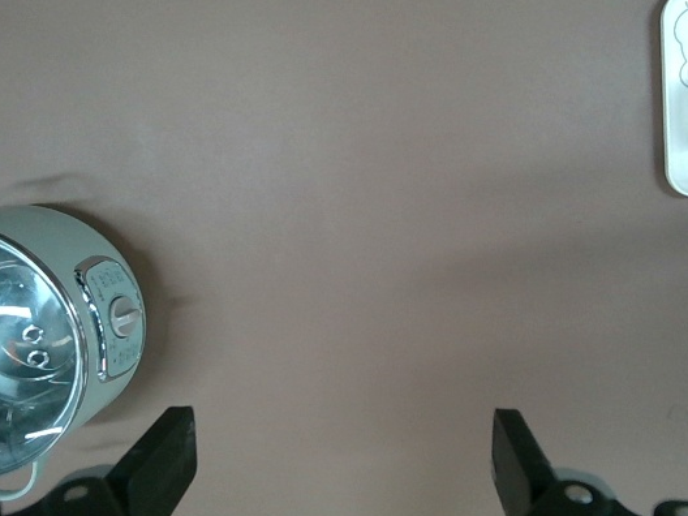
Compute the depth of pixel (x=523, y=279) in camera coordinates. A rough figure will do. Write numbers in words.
fifty-six centimetres

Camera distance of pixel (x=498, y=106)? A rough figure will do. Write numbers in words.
fifty-three centimetres

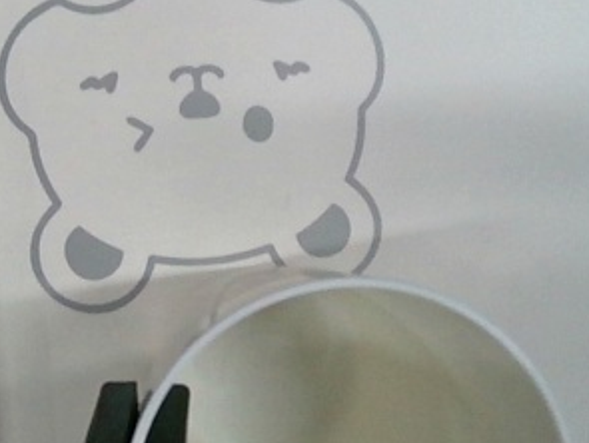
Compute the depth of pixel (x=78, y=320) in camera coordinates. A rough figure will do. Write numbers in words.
twenty centimetres

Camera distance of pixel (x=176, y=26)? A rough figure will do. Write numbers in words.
twenty centimetres

